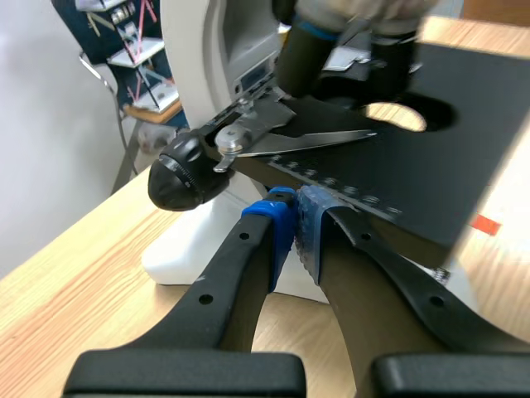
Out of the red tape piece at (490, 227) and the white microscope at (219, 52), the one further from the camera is the red tape piece.
